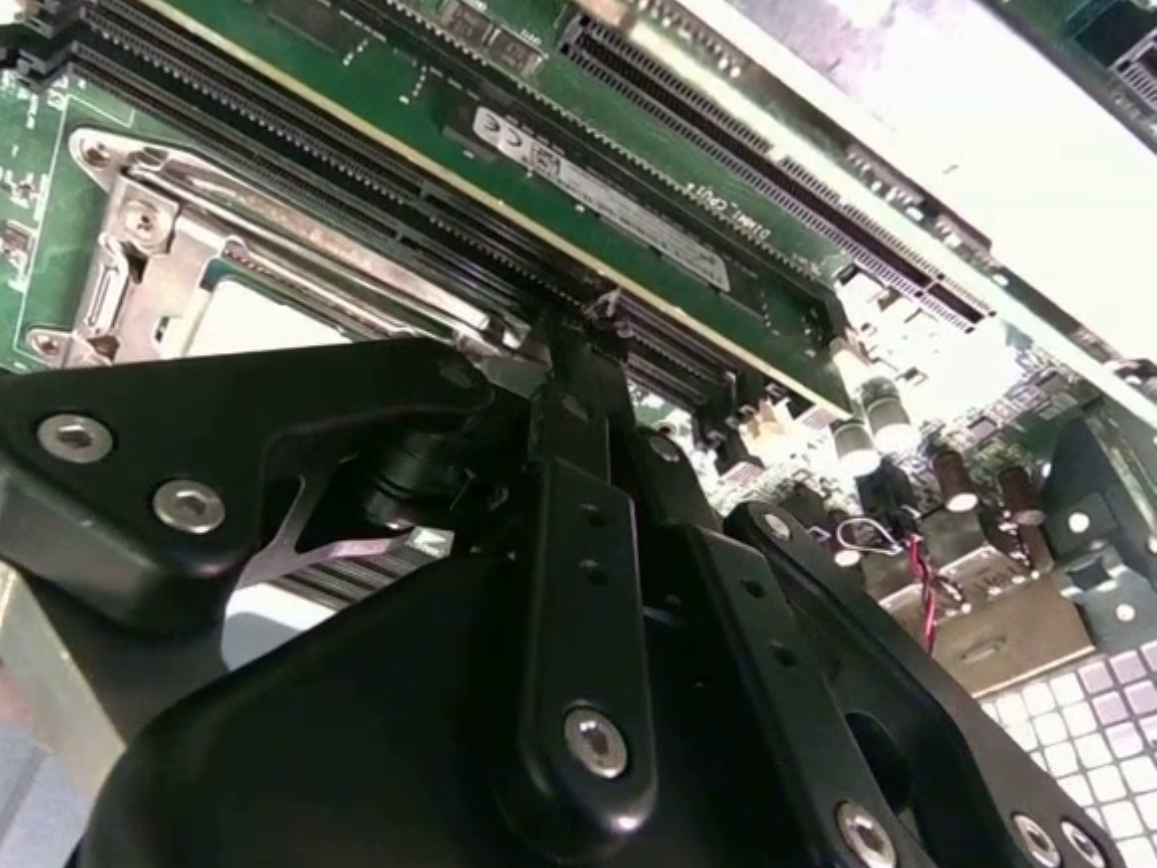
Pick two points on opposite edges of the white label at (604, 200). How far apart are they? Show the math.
True span ≈ 4.8 cm
Edge pixels: (474, 118), (727, 278)
Span in the image = √((727 - 474)² + (278 - 118)²) = 299 px
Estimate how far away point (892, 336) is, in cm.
15.4
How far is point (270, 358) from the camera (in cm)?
9.7
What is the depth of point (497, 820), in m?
0.061
